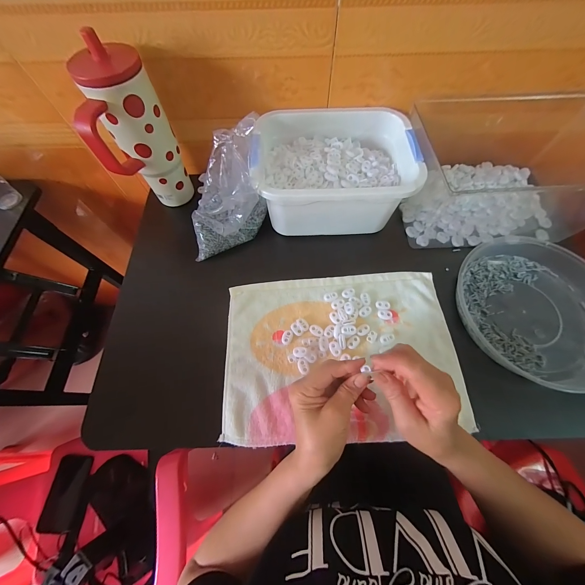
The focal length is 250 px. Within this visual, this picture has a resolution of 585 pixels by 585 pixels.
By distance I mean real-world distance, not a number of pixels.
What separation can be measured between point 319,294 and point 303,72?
338 mm

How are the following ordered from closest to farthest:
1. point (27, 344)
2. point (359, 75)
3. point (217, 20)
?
1. point (217, 20)
2. point (359, 75)
3. point (27, 344)

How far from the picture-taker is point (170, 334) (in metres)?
0.49

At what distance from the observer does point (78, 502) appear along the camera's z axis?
664 millimetres

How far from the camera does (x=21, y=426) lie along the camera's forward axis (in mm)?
1049

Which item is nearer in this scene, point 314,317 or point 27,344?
point 314,317

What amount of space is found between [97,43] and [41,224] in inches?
17.16

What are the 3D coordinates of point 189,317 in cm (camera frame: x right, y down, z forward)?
(-22.0, 5.3, 52.8)

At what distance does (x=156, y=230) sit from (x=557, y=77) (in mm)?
725

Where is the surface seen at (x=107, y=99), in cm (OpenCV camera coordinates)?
(-23.3, -24.3, 31.1)

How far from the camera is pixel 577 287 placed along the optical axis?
404mm

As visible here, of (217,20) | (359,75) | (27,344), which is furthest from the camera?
(27,344)

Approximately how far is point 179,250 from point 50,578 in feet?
2.66

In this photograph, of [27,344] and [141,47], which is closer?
[141,47]

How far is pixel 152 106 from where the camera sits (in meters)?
0.35

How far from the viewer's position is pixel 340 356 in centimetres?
35.8

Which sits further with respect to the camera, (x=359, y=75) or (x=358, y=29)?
(x=359, y=75)

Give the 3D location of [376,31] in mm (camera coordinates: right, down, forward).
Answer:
(113, -350, 330)

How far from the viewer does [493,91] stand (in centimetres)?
39.6

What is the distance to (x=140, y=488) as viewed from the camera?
0.69m

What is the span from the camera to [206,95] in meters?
0.41

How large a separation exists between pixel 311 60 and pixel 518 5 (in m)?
0.26

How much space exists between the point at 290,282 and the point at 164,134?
300mm
